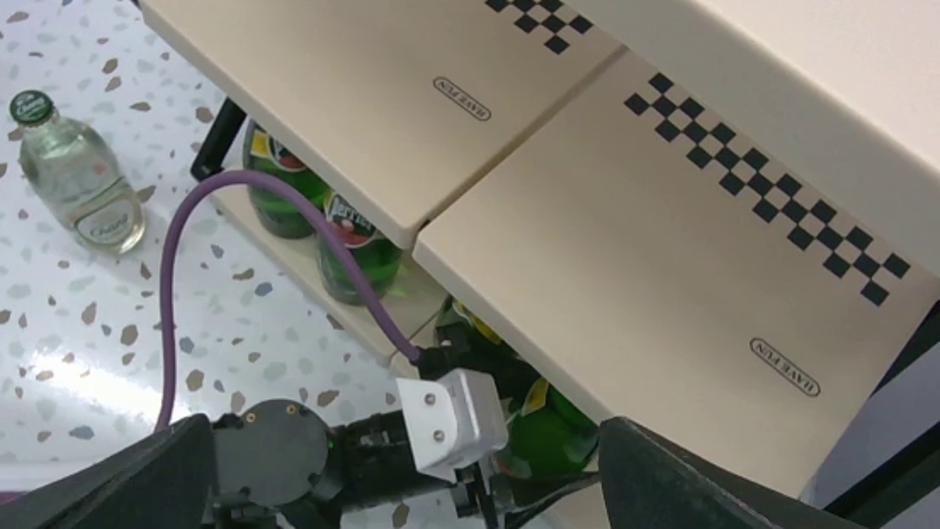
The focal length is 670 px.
Measured against the claw, the green bottle seen at (374, 254) lies left.
The remaining forward travel before the fingers are even with the green bottle seen at (374, 254) is 28.0 cm.
